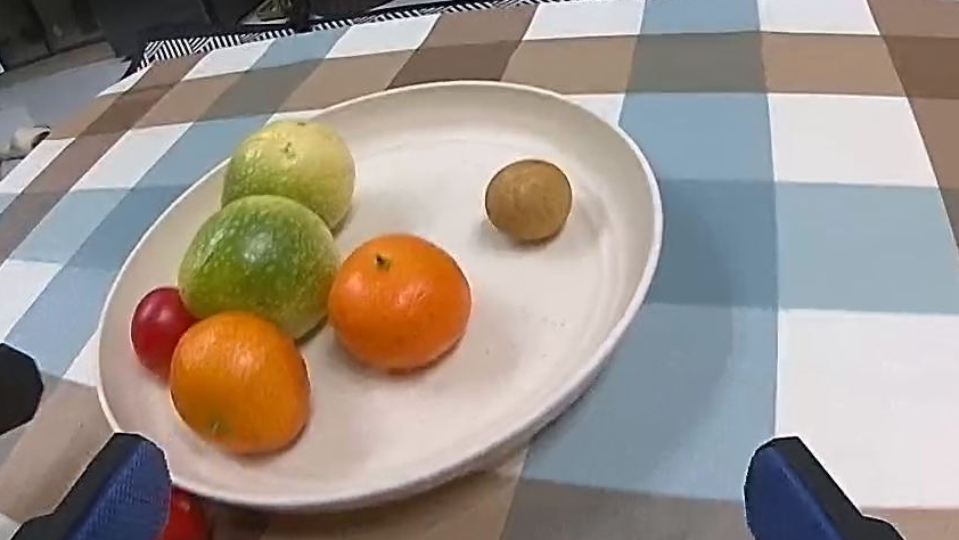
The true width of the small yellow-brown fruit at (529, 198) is 3 centimeters.
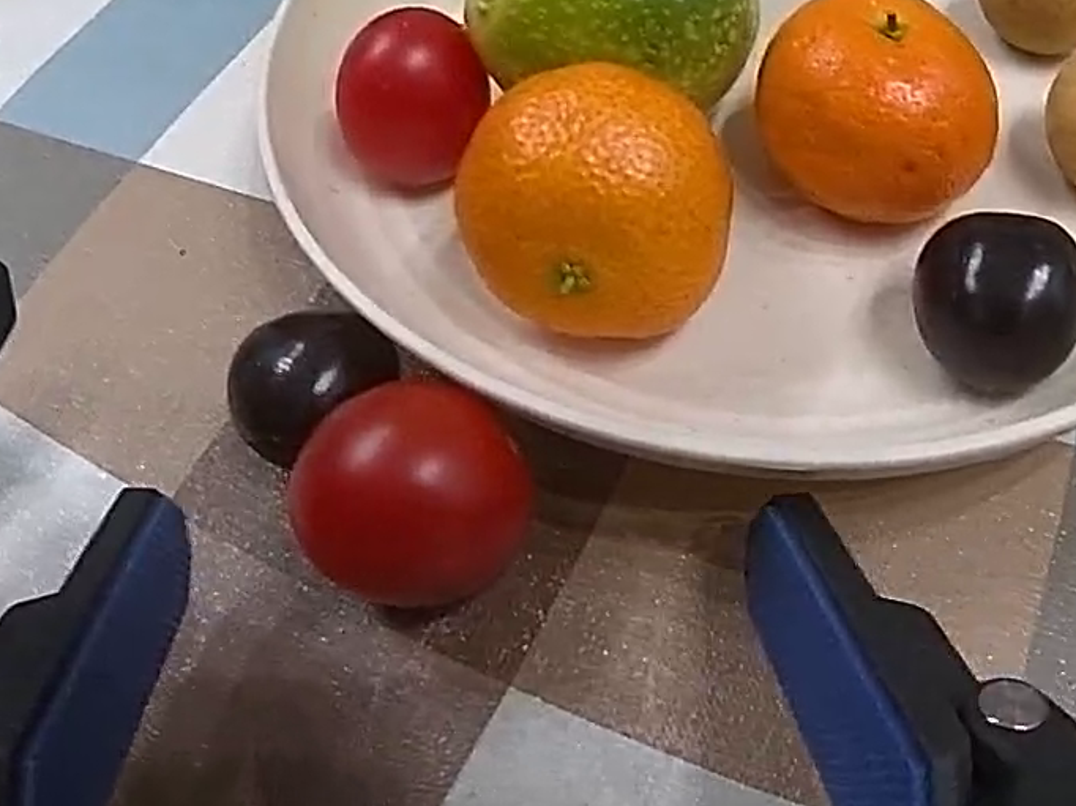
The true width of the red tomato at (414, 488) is 3 centimeters.
